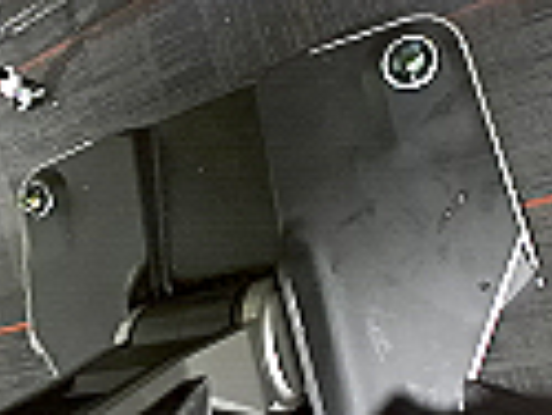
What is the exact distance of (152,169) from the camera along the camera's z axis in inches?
21.19

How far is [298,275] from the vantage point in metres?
0.407

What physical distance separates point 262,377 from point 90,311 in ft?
0.969

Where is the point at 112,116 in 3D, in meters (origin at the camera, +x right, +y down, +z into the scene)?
(-0.359, -0.199, 0.849)

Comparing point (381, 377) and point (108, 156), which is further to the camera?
point (108, 156)

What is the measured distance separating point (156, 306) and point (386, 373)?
242 millimetres

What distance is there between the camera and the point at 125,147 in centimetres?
52.7

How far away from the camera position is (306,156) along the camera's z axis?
425mm

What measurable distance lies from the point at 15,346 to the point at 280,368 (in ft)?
3.039

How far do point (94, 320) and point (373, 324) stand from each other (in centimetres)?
36.8

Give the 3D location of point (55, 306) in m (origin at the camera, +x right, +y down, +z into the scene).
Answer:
(-0.315, 0.142, 0.546)

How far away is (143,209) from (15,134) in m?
0.667

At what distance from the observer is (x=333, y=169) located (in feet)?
1.353

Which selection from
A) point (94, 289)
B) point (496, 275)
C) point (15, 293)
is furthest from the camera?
point (15, 293)

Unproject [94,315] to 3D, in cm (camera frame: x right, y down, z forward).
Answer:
(-24.4, 14.6, 51.7)

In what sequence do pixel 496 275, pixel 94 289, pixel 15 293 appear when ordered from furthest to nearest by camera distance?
pixel 15 293, pixel 94 289, pixel 496 275

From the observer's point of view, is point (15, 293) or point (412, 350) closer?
point (412, 350)

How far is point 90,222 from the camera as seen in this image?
535mm

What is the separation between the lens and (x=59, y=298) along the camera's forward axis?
0.544 meters

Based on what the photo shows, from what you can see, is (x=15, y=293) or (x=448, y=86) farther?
(x=15, y=293)

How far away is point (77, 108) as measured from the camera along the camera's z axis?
88.2 cm

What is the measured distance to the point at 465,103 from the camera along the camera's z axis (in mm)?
370

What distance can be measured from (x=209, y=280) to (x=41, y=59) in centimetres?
77.5
